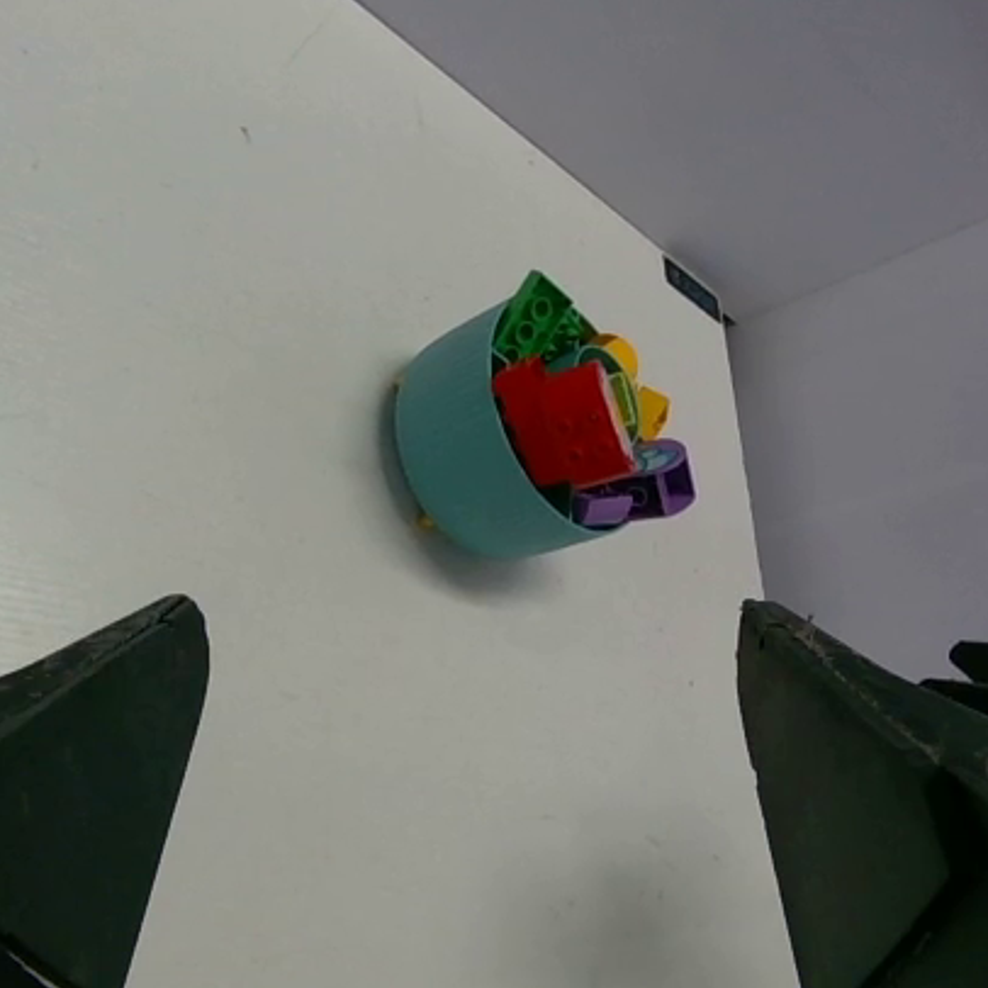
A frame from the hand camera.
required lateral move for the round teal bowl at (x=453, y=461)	left
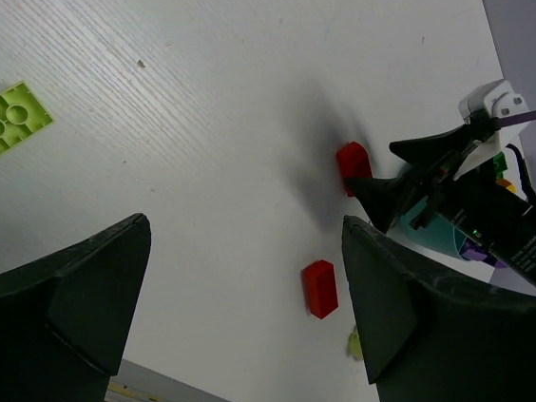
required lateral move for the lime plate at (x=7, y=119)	left
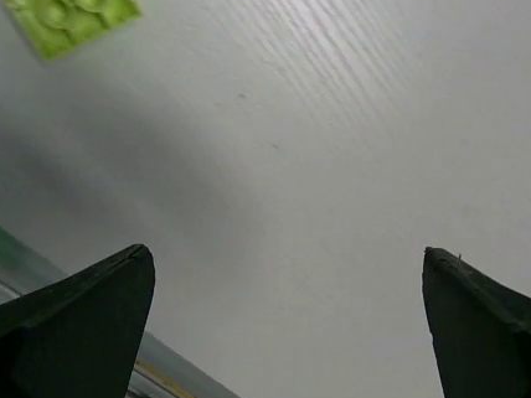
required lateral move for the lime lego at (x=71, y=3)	left
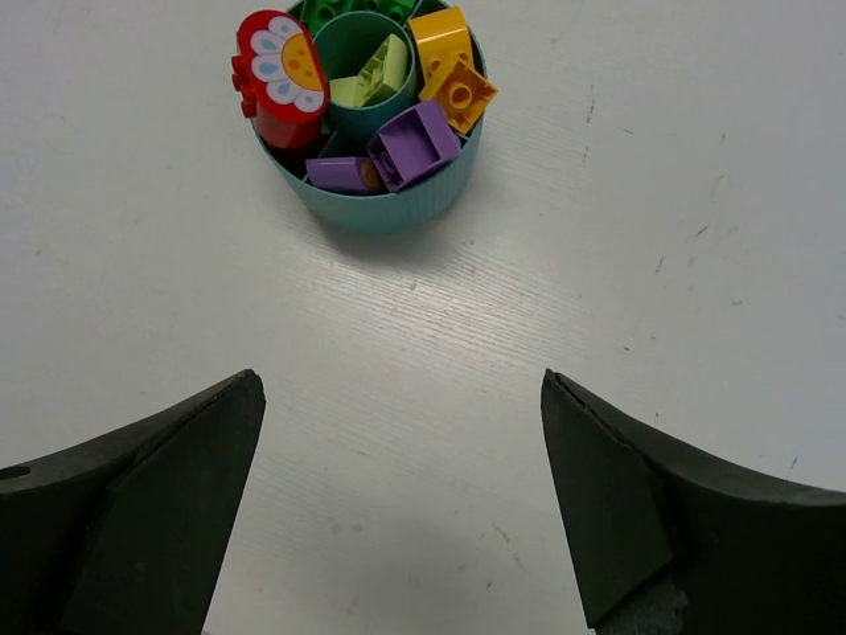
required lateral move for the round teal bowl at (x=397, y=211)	left
